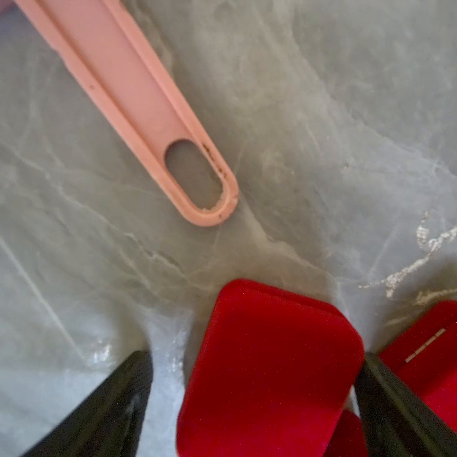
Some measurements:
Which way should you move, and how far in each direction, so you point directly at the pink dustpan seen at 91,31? 4.4 cm to the left, 10.0 cm up.
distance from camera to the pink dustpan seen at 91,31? 7.1 cm.
